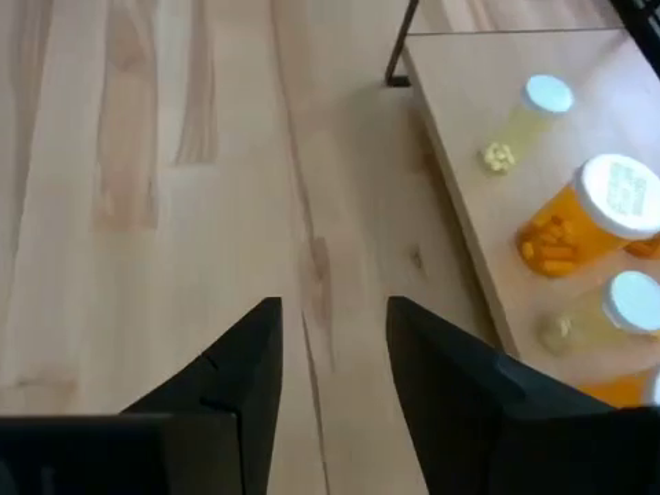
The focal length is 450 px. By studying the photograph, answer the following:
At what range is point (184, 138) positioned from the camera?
1.071ft

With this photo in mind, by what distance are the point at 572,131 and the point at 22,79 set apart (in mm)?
415

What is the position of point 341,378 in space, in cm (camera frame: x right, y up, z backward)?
(0.7, -7.9, -26.6)

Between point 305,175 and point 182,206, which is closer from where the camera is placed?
point 182,206

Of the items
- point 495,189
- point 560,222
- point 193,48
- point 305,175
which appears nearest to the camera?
point 560,222

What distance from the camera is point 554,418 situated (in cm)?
4.9

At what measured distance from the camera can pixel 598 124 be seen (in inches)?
12.86

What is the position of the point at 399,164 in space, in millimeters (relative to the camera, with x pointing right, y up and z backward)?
(53, 64, -344)

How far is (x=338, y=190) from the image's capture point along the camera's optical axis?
32.5cm

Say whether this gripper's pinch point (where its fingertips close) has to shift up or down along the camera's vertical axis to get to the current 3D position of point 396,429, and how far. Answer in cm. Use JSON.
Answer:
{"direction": "down", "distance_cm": 8.7}

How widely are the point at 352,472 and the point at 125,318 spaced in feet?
0.525

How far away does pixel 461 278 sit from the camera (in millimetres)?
307

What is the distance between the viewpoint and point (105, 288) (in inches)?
10.55

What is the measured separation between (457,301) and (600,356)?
0.278ft

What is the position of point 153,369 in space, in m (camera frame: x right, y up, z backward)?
(-0.103, -0.071, -0.252)

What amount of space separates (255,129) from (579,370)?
0.266 m

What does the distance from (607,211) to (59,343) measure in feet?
0.973

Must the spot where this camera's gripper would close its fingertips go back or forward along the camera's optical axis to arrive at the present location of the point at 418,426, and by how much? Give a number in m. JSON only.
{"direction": "back", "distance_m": 0.023}

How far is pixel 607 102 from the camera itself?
1.109 feet

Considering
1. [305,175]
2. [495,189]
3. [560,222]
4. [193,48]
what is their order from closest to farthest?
[560,222], [495,189], [305,175], [193,48]

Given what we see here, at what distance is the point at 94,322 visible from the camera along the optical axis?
0.258 meters

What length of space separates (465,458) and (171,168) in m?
0.294

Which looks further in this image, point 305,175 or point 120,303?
point 305,175

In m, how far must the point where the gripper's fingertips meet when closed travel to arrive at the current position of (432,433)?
0.036

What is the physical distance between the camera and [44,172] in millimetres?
297

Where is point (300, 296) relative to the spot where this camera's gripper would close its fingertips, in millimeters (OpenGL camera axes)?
(-24, -13, -175)

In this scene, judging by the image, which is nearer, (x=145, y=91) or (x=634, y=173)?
(x=634, y=173)
